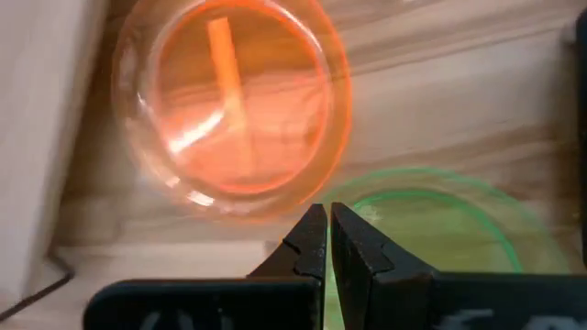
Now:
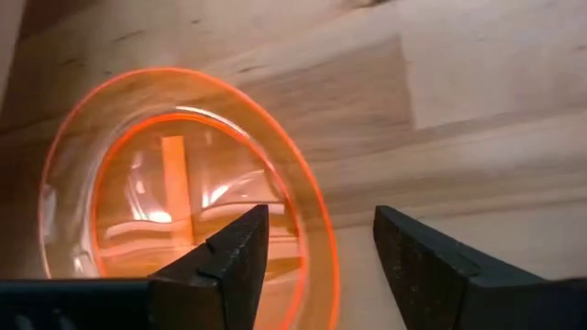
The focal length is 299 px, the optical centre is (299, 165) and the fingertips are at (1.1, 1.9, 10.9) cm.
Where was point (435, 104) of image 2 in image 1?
out of view
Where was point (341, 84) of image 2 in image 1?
out of view
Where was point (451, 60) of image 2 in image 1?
out of view
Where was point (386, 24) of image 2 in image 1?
out of view
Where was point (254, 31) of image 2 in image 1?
out of view
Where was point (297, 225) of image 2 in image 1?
[326, 77]
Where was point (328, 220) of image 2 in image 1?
[347, 71]
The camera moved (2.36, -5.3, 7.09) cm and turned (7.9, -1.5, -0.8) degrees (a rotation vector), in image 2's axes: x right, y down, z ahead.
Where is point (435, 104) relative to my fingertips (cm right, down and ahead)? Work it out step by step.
Same point in image 1: out of view, so can't triangulate
Depth by eye ~ 9.9 cm
Right of the camera = (x - centre x) * depth / focal length = (435 - 299) * 9.9 / 299 = 4.5 cm
Down from the camera = (y - centre y) * depth / focal length = (104 - 165) * 9.9 / 299 = -2.0 cm
Offset = (right, down, depth) - fingertips = (4.5, -2.0, 9.9) - (1.1, 1.9, 10.9) = (3.4, -3.9, -1.0) cm
Is that point where the fingertips would close? no
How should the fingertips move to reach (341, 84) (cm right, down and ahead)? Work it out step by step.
Same point in image 1: out of view, so can't triangulate
Depth by eye ~ 10.8 cm
Right of the camera = (x - centre x) * depth / focal length = (341 - 299) * 10.8 / 299 = 1.5 cm
Down from the camera = (y - centre y) * depth / focal length = (84 - 165) * 10.8 / 299 = -2.9 cm
Offset = (right, down, depth) - fingertips = (1.5, -2.9, 10.8) - (1.1, 1.9, 10.9) = (0.4, -4.8, -0.1) cm
Is that point where the fingertips would close? no
